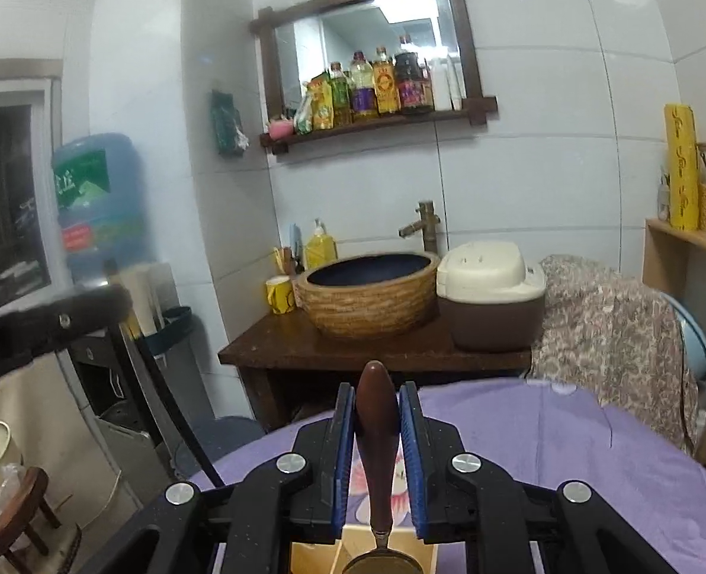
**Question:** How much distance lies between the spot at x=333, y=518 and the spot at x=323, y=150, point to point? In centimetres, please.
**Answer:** 120.6

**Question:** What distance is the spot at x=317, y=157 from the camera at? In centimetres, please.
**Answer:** 116.9

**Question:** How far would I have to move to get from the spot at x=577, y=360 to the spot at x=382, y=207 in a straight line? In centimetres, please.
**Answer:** 75.5

